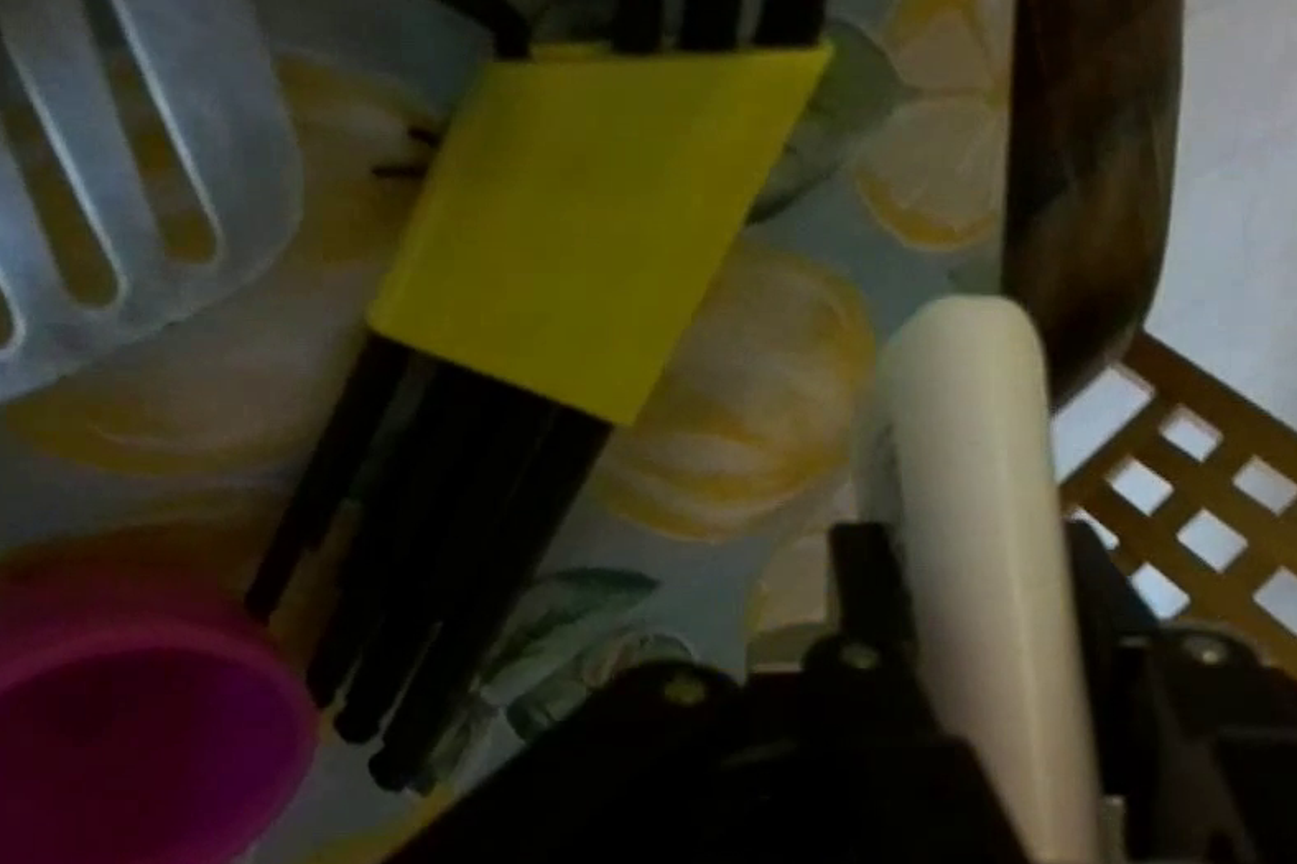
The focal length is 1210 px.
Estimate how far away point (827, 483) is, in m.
0.287
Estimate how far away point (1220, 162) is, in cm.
153.7
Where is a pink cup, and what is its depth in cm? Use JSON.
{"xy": [111, 721], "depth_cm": 19.9}
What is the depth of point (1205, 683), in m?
0.121
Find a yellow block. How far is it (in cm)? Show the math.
Location: (608, 153)
Edge pixels: (456, 113), (722, 251)
Apparent size = sqrt((722 - 456)**2 + (251 - 113)**2) = 300 px
Actual size ~ 4.8 cm
Distance = focal length * actual size / apparent size = 1210 * 4.8 / 300 = 19.4 cm
